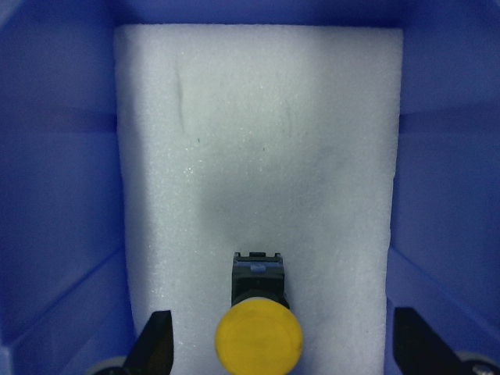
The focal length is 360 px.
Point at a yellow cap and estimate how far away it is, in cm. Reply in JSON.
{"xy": [259, 333], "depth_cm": 15.5}
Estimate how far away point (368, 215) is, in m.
0.225
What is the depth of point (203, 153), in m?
0.220
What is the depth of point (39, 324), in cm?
14.5
